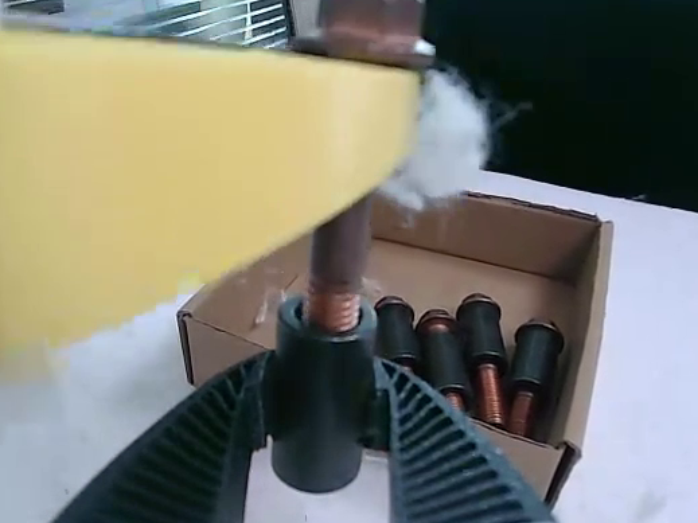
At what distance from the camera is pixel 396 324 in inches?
10.64

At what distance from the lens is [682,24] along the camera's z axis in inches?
21.25

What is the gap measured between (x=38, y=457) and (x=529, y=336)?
20.4cm

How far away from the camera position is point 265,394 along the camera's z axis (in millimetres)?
121

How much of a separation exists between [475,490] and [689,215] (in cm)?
36.5

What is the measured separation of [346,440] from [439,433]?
0.03 meters

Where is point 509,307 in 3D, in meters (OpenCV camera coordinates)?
(0.080, 0.023, 0.305)

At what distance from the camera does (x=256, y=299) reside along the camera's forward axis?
0.971ft

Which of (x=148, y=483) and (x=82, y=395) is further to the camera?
(x=82, y=395)

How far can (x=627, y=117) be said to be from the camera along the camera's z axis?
1.973ft

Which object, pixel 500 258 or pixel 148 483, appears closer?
pixel 148 483

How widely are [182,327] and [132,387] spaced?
40mm

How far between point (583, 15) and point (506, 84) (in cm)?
9.5

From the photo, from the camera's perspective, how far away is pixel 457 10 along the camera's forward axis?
623mm

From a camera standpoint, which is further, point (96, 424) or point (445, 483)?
point (96, 424)

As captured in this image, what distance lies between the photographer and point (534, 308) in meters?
0.30

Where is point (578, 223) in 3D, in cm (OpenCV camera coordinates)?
(11.9, -2.0, 31.8)

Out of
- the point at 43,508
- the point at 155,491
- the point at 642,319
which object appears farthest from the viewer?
the point at 642,319

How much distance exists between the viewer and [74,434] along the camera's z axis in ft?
0.79

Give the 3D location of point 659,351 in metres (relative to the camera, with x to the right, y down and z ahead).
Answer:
(0.143, 0.042, 0.283)

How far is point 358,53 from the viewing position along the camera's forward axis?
0.09 meters

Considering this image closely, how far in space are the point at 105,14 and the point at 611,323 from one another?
102.2cm

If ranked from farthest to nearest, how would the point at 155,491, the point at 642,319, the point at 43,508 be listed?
the point at 642,319 > the point at 43,508 > the point at 155,491
